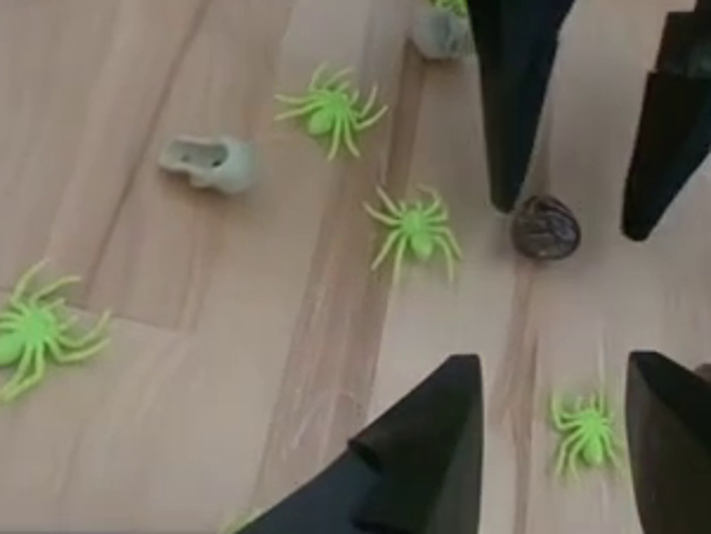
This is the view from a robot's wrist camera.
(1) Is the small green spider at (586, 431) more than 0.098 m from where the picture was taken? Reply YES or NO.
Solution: YES
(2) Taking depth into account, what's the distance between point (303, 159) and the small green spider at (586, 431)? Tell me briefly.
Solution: Close to 0.11 m.
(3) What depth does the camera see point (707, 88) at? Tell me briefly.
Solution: Roughly 0.21 m from the viewpoint.
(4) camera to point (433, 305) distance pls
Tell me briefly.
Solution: Looks like 0.22 m.
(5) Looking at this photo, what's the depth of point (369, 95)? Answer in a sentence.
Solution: It's about 0.24 m away.
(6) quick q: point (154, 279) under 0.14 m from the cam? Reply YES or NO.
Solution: NO
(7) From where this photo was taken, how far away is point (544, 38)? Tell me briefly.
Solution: 0.20 m from the camera.
